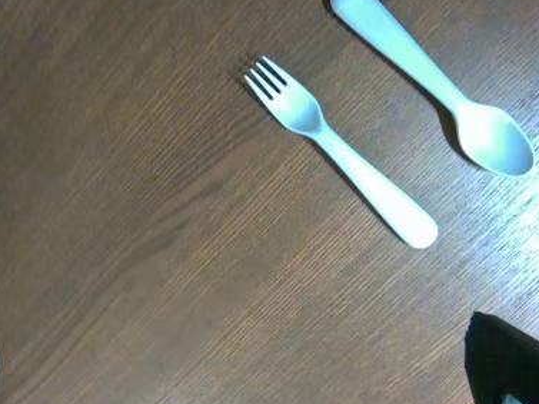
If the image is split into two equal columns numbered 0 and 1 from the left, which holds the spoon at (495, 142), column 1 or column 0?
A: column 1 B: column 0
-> A: column 1
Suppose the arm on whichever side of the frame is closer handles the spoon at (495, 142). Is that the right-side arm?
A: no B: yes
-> B: yes
